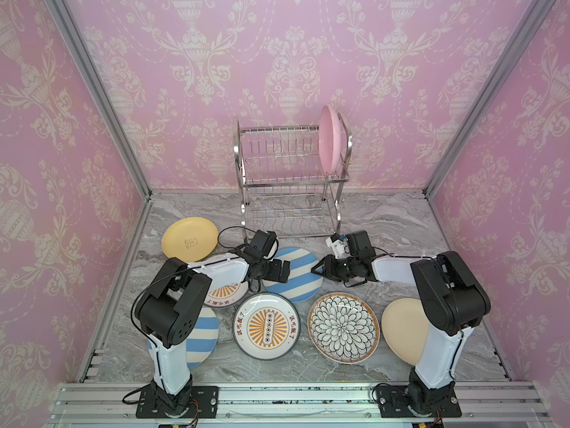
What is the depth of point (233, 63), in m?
0.876
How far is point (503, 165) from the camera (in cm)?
88.3
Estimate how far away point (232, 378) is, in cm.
79.5
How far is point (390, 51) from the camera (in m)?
0.844
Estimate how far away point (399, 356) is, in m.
0.801
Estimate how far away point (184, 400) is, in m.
0.672
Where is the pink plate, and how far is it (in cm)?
(333, 139), 76.2 cm
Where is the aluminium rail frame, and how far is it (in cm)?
(293, 416), 73.7 cm
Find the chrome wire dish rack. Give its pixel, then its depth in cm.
(284, 193), 123.9 cm
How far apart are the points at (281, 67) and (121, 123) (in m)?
0.582
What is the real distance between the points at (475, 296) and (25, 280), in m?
0.935
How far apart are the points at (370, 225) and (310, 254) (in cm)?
27.7
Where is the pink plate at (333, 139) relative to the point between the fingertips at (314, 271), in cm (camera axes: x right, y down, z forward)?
1.7, -37.9, -22.0
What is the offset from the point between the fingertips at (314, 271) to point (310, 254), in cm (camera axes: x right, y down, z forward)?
-0.6, -5.1, 4.6
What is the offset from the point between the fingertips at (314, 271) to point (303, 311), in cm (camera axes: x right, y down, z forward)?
-4.4, 11.0, -7.2
